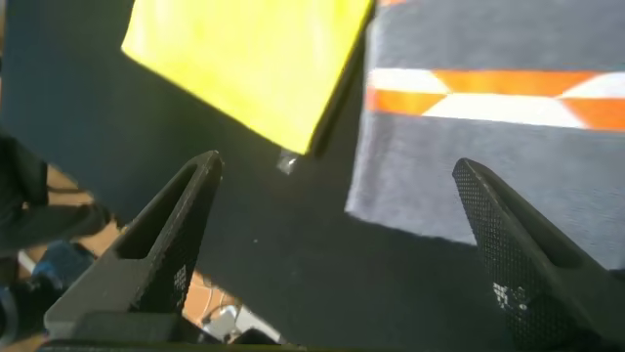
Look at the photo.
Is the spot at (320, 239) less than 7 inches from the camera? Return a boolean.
false
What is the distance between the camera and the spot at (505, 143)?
approx. 9.0 inches
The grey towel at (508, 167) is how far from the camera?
approx. 9.0 inches
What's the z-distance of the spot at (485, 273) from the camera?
approx. 9.8 inches
